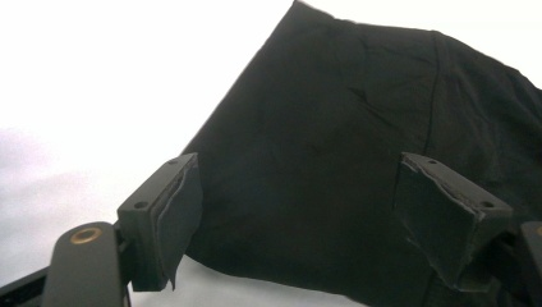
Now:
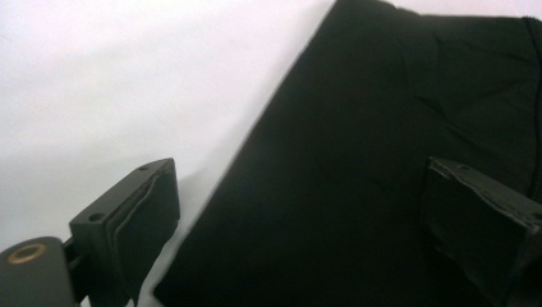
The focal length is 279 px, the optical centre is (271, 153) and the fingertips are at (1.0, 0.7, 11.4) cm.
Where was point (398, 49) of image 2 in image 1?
[334, 51]
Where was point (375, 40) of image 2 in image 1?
[318, 42]
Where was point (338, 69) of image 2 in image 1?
[287, 63]
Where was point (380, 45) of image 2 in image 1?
[322, 46]
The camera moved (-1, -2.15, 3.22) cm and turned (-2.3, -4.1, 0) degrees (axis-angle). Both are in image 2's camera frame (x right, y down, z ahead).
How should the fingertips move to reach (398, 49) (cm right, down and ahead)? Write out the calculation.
Match in image 1: (334, 51)
Lens distortion: small
With the camera's turn undone = (334, 51) rotated by (2.3, 4.1, 0) degrees = (357, 36)
Parallax in x = 357 - 398 = -41 px
Pixels from centre = 357 - 271 = 86 px
Depth = (focal length * move right - pixels from centre * move ahead) / parallax = (279 * (-1) - 86 * 3.22) / (-41) = (-279 - 276.92) / (-41) = -555.92 / (-41) = 13.6 cm
Right of the camera = (x - centre x) * depth / focal length = (398 - 271) * 13.6 / 279 = 6.2 cm
Down from the camera = (y - centre y) * depth / focal length = (49 - 153) * 13.6 / 279 = -5.1 cm
Offset = (right, down, depth) - fingertips = (6.2, -5.1, 13.6) - (1.0, 0.7, 11.4) = (5.2, -5.8, 2.2) cm
If I closed now, would that point be between the fingertips? no
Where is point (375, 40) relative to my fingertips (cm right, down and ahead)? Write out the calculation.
Match in image 1: (318, 42)
Lens distortion: small
With the camera's turn undone = (318, 42) rotated by (2.3, 4.1, 0) degrees = (340, 27)
Parallax in x = 340 - 375 = -35 px
Pixels from centre = 340 - 271 = 69 px
Depth = (focal length * move right - pixels from centre * move ahead) / parallax = (279 * (-1) - 69 * 3.22) / (-35) = (-279 - 222.18) / (-35) = -501.18 / (-35) = 14.3 cm
Right of the camera = (x - centre x) * depth / focal length = (375 - 271) * 14.3 / 279 = 5.3 cm
Down from the camera = (y - centre y) * depth / focal length = (40 - 153) * 14.3 / 279 = -5.8 cm
Offset = (right, down, depth) - fingertips = (5.3, -5.8, 14.3) - (1.0, 0.7, 11.4) = (4.3, -6.5, 2.9) cm
If I closed now, would that point be between the fingertips? no
